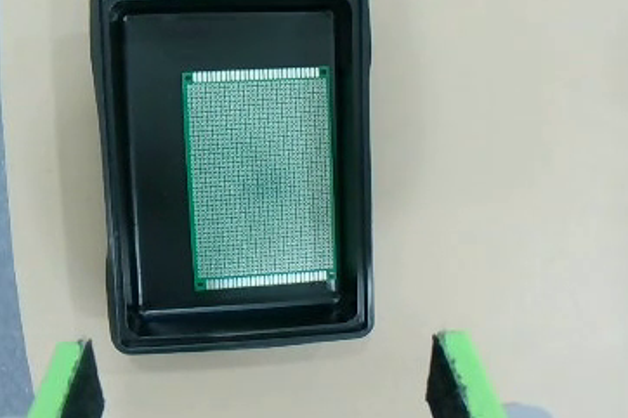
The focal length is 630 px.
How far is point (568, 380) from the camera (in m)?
0.382
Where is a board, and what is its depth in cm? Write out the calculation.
Location: (257, 179)
Edges: (256, 67), (263, 286)
Size in pixels = sqrt((263 - 256)^2 + (286 - 67)^2) = 219 px
True size: about 12.0 cm
Depth = focal length * true size / size in pixels = 630 * 12.0 / 219 = 34.5 cm
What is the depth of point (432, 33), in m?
0.347
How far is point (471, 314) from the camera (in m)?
0.366
